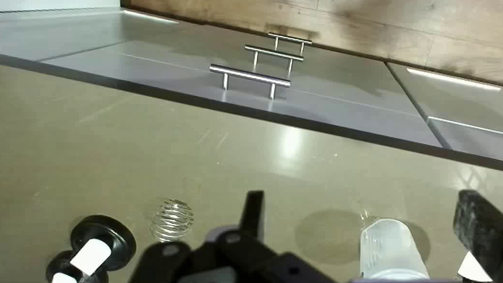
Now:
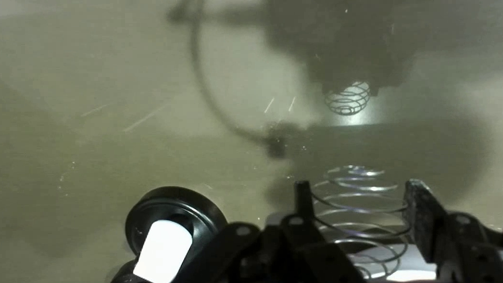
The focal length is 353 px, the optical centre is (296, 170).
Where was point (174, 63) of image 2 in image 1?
[122, 158]
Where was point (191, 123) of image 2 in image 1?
[125, 187]
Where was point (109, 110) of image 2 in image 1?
[78, 168]
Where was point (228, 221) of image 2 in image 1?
[136, 242]
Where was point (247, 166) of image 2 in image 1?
[153, 216]
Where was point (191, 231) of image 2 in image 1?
[111, 246]
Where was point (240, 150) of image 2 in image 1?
[151, 208]
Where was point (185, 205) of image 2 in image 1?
[110, 229]
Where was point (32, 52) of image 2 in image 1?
[39, 129]
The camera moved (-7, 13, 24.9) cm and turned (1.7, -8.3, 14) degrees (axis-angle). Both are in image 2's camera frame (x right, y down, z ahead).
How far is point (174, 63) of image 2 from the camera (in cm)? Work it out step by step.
Match in image 1: (122, 158)
Lens distortion: small
Without the rotation = (122, 158) rotated by (-1.7, 8.3, -14) degrees = (184, 203)
Shift in y = 203 - 63 = 140 px
Pixels from centre = 203 - 170 = 33 px
Depth = (focal length * move down - pixels from centre * move ahead) / shift = (353 * 13 - 33 * 24.9) / 140 = (4589 - 821.7) / 140 = 3767.3 / 140 = 26.9 cm
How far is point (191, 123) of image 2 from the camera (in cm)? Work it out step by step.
Match in image 1: (125, 187)
Lens distortion: small
Without the rotation = (125, 187) rotated by (-1.7, 8.3, -14) degrees = (193, 229)
Shift in y = 229 - 123 = 106 px
Pixels from centre = 229 - 170 = 59 px
Depth = (focal length * move down - pixels from centre * move ahead) / shift = (353 * 13 - 59 * 24.9) / 106 = (4589 - 1469.1) / 106 = 3119.9 / 106 = 29.4 cm
